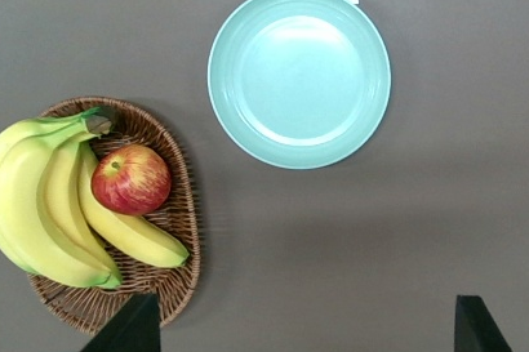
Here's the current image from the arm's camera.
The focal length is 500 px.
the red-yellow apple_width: 0.07 metres
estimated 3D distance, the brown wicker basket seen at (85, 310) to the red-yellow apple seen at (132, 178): 0.19 metres
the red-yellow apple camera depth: 0.51 metres
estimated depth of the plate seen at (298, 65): 0.56 metres
